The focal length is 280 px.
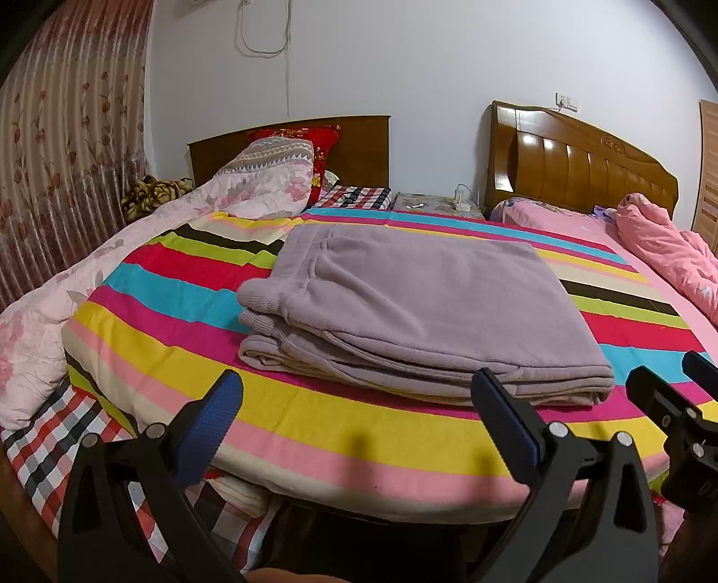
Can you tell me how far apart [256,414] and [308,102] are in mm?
1774

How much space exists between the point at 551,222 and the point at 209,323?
1240 mm

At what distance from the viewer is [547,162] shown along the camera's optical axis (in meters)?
1.167

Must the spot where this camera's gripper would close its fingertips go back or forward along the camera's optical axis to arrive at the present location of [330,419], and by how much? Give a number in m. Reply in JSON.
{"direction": "forward", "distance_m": 0.053}

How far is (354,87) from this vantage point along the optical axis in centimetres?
130.1

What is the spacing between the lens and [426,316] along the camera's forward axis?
0.215 meters

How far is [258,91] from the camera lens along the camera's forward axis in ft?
4.491

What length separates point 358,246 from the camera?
0.280m

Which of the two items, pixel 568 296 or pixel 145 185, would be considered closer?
pixel 568 296

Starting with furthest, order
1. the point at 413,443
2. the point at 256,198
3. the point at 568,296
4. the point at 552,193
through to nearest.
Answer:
1. the point at 552,193
2. the point at 256,198
3. the point at 568,296
4. the point at 413,443

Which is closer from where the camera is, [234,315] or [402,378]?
[402,378]

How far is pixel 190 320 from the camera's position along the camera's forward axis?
0.929 ft

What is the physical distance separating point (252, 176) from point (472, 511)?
1472 mm

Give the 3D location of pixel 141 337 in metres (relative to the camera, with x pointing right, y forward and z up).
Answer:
(-0.259, 0.255, -0.049)

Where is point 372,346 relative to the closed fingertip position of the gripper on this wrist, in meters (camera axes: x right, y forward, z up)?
(0.010, 0.051, 0.002)

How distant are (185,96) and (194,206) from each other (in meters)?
1.161

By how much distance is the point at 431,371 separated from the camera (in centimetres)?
17.6

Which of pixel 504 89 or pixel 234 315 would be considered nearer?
pixel 234 315

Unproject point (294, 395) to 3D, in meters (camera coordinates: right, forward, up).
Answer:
(-0.049, 0.202, -0.076)

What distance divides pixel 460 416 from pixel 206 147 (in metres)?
2.179

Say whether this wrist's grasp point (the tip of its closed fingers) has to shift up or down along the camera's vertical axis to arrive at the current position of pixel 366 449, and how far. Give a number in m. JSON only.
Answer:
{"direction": "down", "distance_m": 0.065}

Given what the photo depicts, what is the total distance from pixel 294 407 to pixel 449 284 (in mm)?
172

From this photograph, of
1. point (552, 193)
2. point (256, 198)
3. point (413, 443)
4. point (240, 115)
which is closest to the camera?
point (413, 443)

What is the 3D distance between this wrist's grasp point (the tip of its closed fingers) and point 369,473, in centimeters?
7.8

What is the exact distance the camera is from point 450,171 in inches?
58.52

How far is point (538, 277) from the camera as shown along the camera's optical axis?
26.3 cm

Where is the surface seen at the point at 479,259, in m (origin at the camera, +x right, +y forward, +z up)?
(0.134, 0.286, 0.041)
